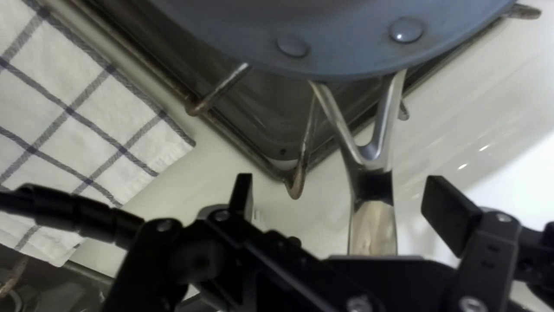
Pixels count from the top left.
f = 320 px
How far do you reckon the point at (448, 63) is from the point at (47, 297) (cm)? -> About 39.7 cm.
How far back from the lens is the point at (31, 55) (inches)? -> Somewhere near 6.7 in.
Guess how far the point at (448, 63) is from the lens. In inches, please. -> Maybe 9.3 in.
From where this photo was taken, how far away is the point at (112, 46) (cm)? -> It's 18.3 cm away.
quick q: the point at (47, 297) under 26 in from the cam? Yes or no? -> yes
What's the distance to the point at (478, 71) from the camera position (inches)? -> The camera is 9.6 in from the point at (478, 71).
